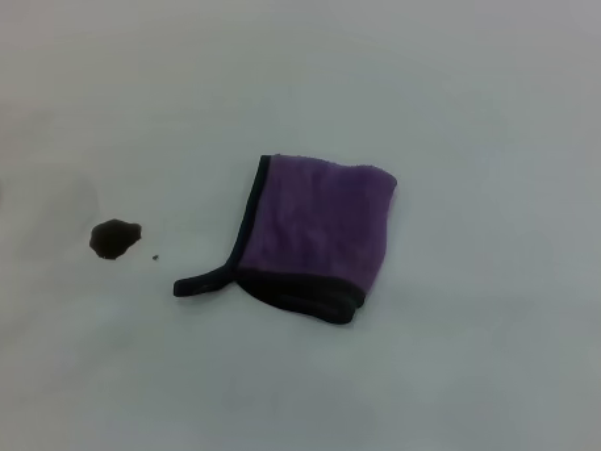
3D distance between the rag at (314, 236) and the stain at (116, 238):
6.1 inches
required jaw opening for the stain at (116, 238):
1.4 inches
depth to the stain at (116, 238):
24.1 inches
